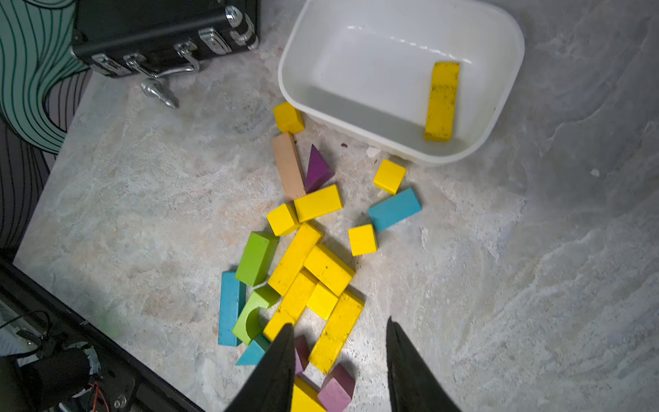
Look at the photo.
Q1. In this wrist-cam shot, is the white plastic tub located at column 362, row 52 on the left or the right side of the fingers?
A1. right

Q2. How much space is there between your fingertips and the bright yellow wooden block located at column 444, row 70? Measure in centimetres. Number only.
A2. 31.3

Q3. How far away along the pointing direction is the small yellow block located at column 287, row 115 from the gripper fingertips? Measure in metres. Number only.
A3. 0.264

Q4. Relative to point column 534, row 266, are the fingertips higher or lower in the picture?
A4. lower

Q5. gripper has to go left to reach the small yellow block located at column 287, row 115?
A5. yes

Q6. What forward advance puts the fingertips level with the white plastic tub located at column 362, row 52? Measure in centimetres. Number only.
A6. 31.8

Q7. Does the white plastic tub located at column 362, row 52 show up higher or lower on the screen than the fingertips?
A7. higher

